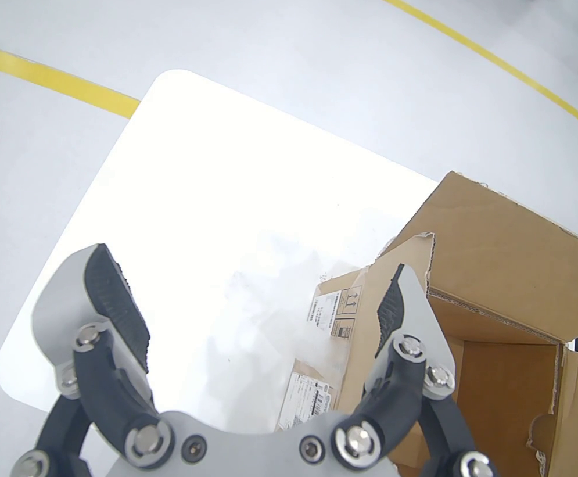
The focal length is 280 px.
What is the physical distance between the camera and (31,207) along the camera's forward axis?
0.861 metres

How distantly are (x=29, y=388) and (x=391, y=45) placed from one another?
213.8cm

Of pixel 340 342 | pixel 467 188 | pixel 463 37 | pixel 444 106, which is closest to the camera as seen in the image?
pixel 467 188

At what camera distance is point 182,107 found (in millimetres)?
482

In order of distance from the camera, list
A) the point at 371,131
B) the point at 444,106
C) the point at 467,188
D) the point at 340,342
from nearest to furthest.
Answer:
the point at 467,188 < the point at 340,342 < the point at 371,131 < the point at 444,106

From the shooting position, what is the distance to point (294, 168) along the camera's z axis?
516 mm

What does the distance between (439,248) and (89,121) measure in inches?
50.35

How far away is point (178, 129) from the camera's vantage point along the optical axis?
0.468m

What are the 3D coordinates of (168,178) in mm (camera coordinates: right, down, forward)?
(-197, -100, 440)

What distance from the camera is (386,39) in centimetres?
169.6

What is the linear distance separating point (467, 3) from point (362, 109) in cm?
158.1

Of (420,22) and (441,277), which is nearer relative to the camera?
(441,277)

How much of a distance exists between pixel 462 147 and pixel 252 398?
69.55 inches

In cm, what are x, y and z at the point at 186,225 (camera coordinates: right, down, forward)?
(-16.2, -2.2, 42.9)

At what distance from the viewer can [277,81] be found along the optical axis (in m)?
1.362

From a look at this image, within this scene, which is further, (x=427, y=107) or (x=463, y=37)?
(x=463, y=37)

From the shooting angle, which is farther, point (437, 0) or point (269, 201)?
point (437, 0)

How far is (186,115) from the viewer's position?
48.0cm

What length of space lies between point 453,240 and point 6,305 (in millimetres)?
1195

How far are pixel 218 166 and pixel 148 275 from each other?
0.216 meters

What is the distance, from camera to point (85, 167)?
96.4cm

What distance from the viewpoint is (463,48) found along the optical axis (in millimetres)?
1915

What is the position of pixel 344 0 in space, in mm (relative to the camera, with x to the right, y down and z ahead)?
(328, -1404, 1685)
